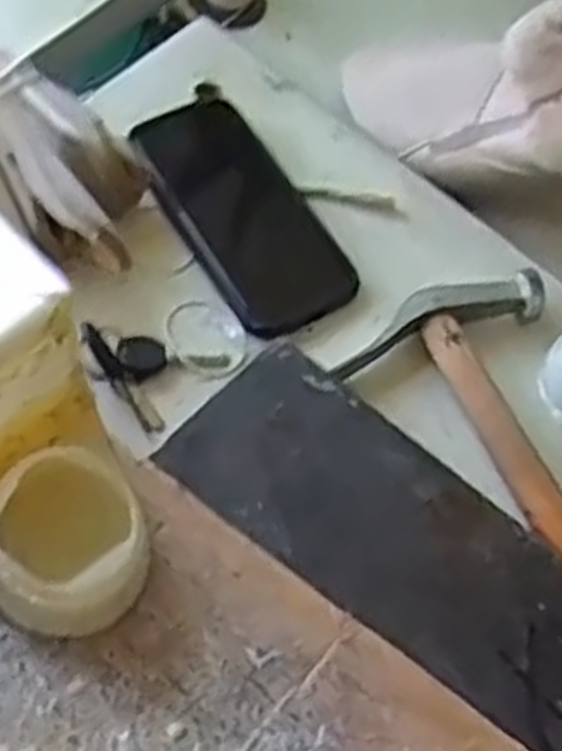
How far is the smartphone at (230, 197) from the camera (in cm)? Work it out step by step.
Edges: (167, 111), (315, 320)
True size across the view ≈ 16.3 cm
Apparent size = sqrt((315 - 167)^2 + (320 - 111)^2) = 256 px
Focal length ≈ 1050 px
Depth = focal length * true size / apparent size = 1050 * 16.3 / 256 = 66.9 cm
